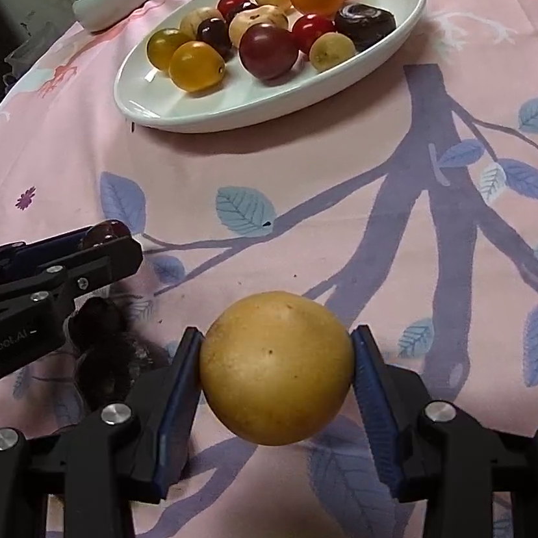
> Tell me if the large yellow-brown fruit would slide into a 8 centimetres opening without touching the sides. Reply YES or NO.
YES.
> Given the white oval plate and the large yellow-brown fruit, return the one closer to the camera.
large yellow-brown fruit
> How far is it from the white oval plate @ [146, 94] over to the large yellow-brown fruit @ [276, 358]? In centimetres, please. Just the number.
27.5
